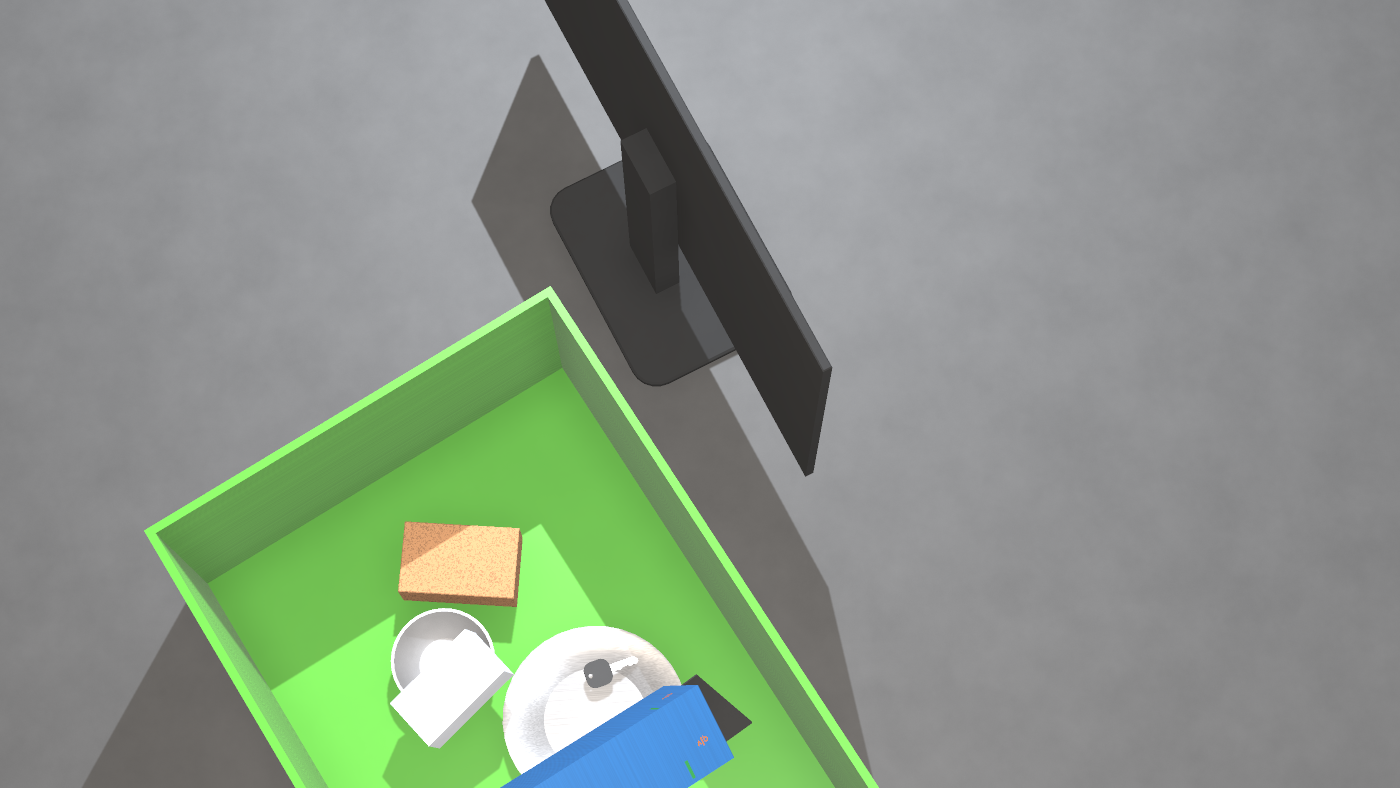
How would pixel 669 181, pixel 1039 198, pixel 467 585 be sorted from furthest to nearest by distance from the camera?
pixel 1039 198 > pixel 467 585 > pixel 669 181

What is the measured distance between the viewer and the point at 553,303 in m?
2.059

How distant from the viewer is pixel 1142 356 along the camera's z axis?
227.4 cm

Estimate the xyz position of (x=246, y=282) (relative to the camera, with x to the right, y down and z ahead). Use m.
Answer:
(-0.435, -0.107, 2.296)

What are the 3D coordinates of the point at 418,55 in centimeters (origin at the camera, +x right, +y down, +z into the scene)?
(-27.7, -33.4, 236.0)

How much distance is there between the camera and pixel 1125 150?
2331mm

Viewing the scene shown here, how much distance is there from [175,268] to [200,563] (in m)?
0.317

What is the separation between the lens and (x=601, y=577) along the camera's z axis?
2.215m

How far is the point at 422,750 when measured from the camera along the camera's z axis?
2172 millimetres

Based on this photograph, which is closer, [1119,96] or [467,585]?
[467,585]

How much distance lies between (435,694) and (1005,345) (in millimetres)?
631

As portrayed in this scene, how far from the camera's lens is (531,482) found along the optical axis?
223.9 centimetres

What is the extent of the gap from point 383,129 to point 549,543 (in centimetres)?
44.7

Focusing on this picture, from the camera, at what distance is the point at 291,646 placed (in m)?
2.198

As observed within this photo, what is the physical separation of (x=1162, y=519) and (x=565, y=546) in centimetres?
55.6

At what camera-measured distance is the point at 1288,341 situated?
2.278 metres
